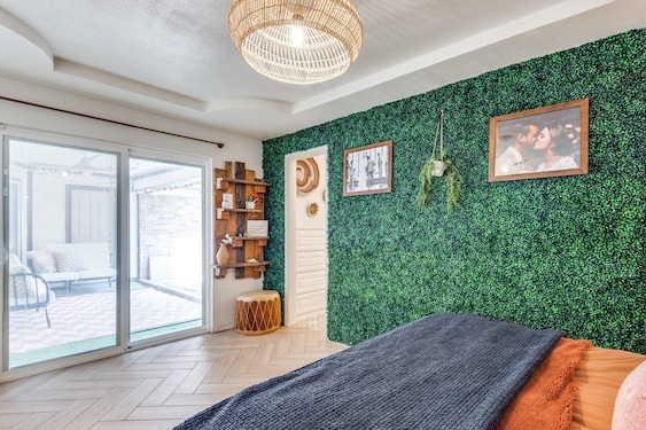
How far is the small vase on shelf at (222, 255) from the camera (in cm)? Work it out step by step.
Opposite edges: (222, 242), (222, 265)
True span ≈ 28.3 cm
Apparent span = 265 − 242 = 23 px
Focal length ≈ 320 px
Distance = focal length × true span ÷ apparent span = 320 × 28.3 ÷ 23 = 393.7 cm
